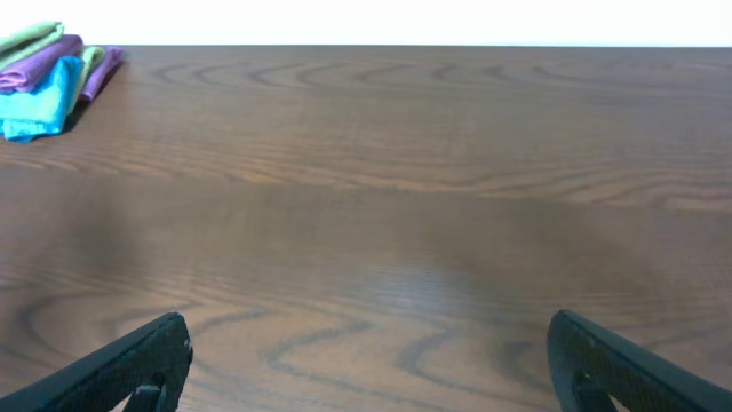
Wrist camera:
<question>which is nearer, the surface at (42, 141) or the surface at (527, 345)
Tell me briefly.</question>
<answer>The surface at (527, 345), by the look of it.</answer>
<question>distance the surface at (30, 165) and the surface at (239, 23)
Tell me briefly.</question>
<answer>Around 434 millimeters.</answer>
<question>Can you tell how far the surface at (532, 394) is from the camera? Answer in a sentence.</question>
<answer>It's 338 millimeters away.</answer>
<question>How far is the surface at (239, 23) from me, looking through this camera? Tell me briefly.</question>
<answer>Around 728 millimeters.</answer>
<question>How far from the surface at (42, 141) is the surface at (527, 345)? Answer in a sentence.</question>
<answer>I get 772 millimeters.</answer>
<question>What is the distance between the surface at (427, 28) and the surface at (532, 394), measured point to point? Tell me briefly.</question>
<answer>Straight line: 606 millimeters.</answer>
